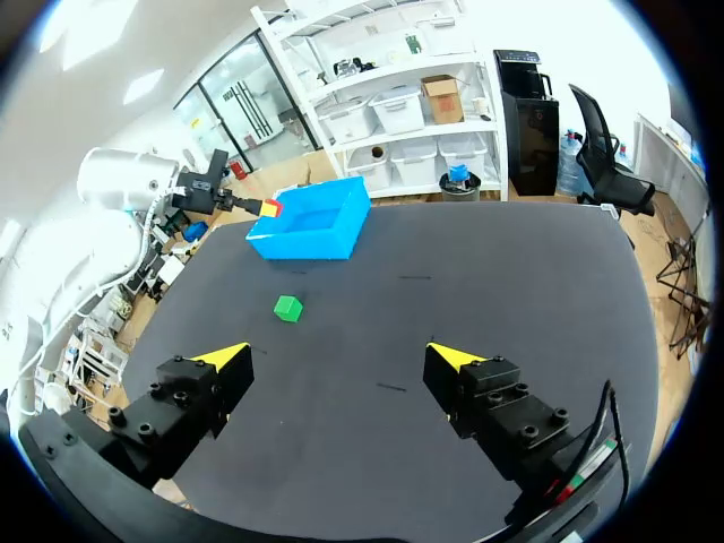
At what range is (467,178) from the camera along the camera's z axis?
119.8cm

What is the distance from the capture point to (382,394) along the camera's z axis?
245mm

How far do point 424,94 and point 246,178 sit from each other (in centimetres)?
358.2

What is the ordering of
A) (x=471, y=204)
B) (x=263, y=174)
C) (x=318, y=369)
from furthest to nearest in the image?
(x=263, y=174) > (x=471, y=204) > (x=318, y=369)

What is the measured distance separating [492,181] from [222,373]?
1.63 meters

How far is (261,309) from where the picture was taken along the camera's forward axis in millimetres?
414

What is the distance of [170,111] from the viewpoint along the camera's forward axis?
2.88m

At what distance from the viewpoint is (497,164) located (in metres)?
1.26

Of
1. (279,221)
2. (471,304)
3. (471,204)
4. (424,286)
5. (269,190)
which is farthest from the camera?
(269,190)

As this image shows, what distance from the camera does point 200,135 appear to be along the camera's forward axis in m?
3.38

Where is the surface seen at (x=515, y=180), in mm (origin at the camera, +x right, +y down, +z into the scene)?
(1153, -581, 1290)

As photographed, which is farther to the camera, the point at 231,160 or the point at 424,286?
the point at 231,160

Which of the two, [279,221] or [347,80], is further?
[347,80]

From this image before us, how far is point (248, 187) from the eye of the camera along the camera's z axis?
130.44 inches

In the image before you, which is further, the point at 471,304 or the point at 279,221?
the point at 279,221

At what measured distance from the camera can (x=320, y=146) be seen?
130.24 inches

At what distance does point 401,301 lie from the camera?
32.2 centimetres

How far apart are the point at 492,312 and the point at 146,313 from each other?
3.45 meters

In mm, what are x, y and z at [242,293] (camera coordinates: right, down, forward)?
(-223, 62, 467)

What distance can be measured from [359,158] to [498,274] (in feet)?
5.19

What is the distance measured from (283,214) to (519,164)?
1.50 metres

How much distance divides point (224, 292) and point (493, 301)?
0.53 meters

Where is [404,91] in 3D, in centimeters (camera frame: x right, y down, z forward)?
(32.8, -102.2, 111.4)
